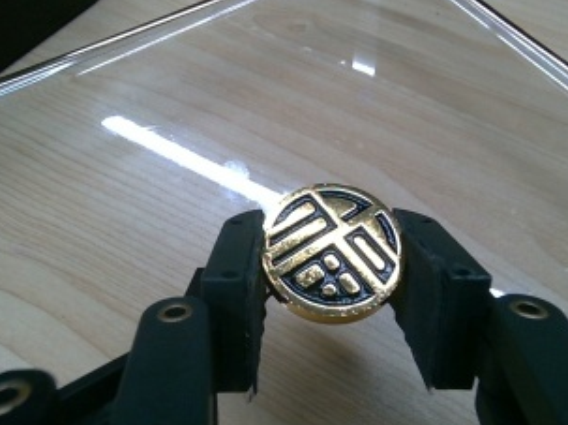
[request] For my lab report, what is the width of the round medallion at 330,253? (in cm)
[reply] 2.7 centimeters
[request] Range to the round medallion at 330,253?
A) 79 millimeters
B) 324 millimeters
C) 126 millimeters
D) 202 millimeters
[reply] A
